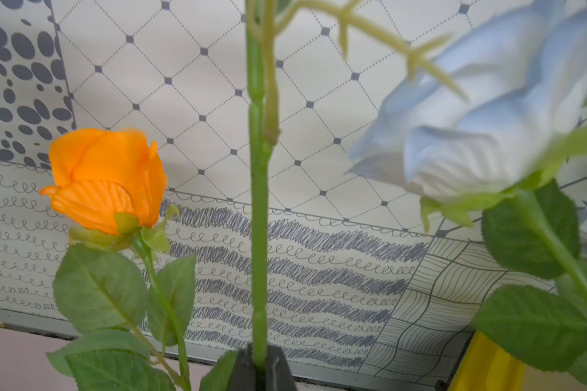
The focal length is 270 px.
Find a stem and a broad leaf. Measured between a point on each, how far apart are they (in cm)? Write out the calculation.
Stem: at (525, 204), depth ≈ 9.5 cm
Broad leaf: at (525, 318), depth ≈ 12.7 cm
Gap in the image plane ≈ 5.8 cm
Depth gap = 12.7 − 9.5 = 3.2 cm
Straight-line distance = √(gap in the image plane² + depth gap²) = √(5.8² + 3.2²) = 6.6 cm
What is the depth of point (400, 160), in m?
0.09
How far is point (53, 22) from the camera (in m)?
0.24
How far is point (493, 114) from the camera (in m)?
0.07
